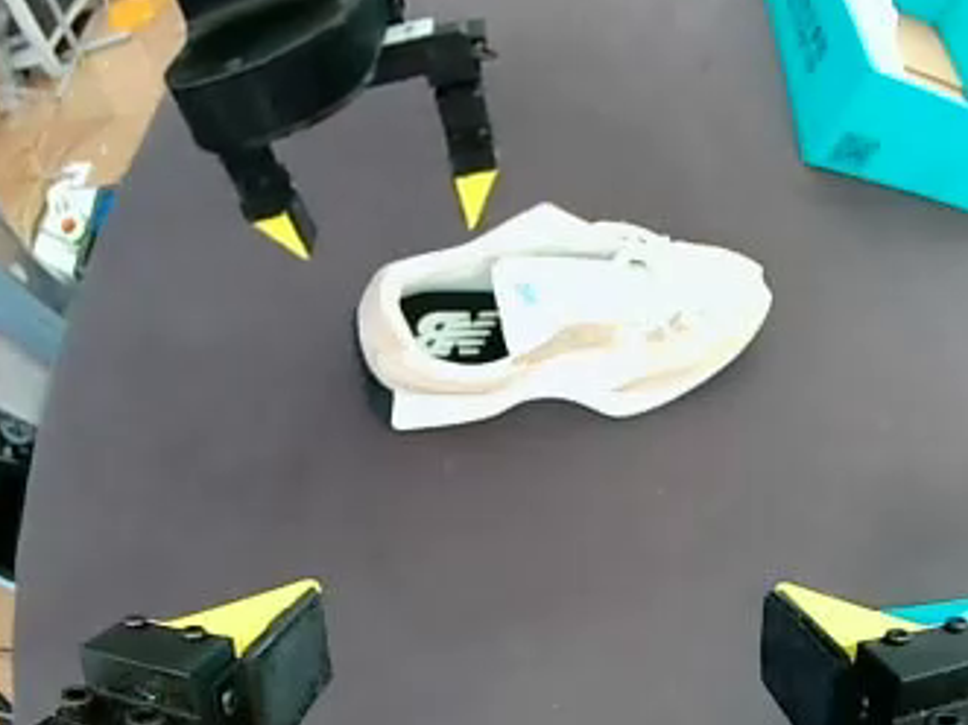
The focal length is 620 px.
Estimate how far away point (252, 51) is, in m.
0.147
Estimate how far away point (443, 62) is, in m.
0.219
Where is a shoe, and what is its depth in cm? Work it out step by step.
Pixel: (580, 320)
Endpoints: (556, 205), (568, 400)
Size in the image = √((568 − 556)² + (400 − 205)²) = 195 px
Real size ≈ 12.6 cm
Depth = focal length × real size / size in the image = 620 × 12.6 / 195 = 40.1 cm
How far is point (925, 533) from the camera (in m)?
0.431
